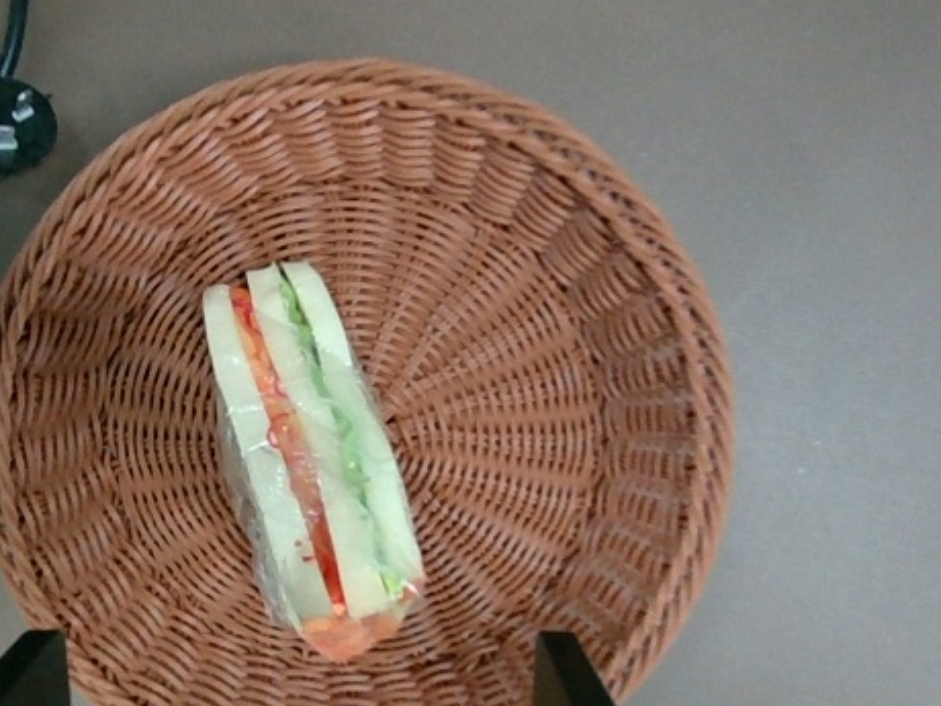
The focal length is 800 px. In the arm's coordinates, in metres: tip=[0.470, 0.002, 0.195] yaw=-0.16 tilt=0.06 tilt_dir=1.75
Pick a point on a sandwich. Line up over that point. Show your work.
Sandwich: at (314, 473)
Spot straight below the gripper: (332, 533)
Error right in the picture ≈ -0.006 m
Error up in the picture ≈ 0.015 m
Picture right, in the arm's axes = (cos(yaw), sin(yaw)) = (cos(-0.16), sin(-0.16)) = (0.987, -0.159)
Picture up, in the arm's axes = (-sin(yaw), cos(yaw)) = (0.159, 0.987)
Move = error right * picture right + error up * picture up = -0.006 * (0.987, -0.159) + 0.015 * (0.159, 0.987) = (-0.004, 0.016) m
Goal = tip + move = (0.470, 0.002) + (-0.004, 0.016) = (0.466, 0.018) m
Length of the move = sqrt((-0.004)^2 + 0.016^2) = 0.016 m
Lined up to begin with (within 0.02 m)? 0.016 < 0.02, so yes
